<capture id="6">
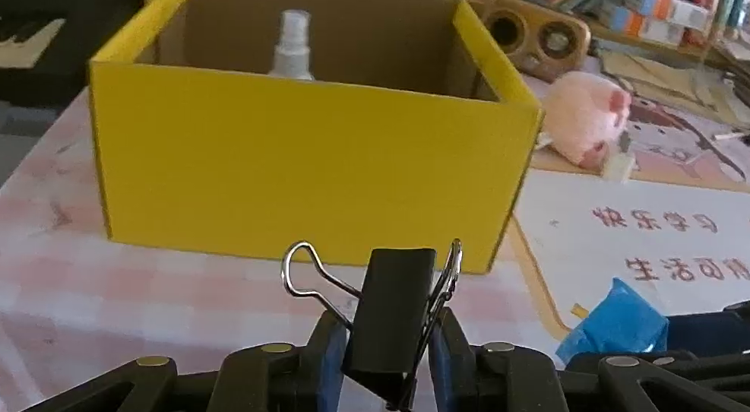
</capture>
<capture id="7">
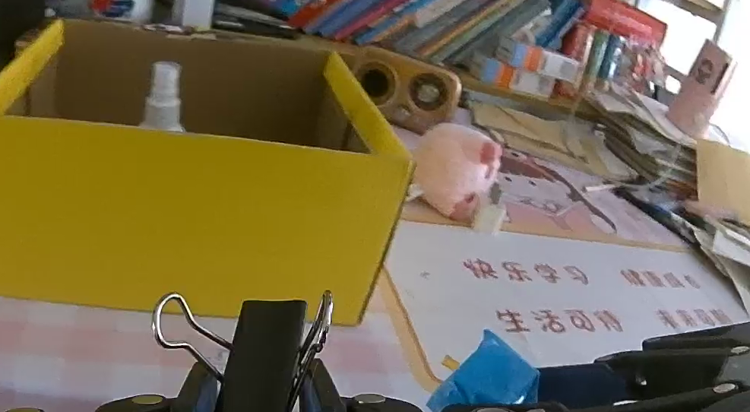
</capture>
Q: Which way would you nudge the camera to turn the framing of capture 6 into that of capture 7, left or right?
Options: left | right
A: right
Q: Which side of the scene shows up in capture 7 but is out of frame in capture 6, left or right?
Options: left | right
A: right
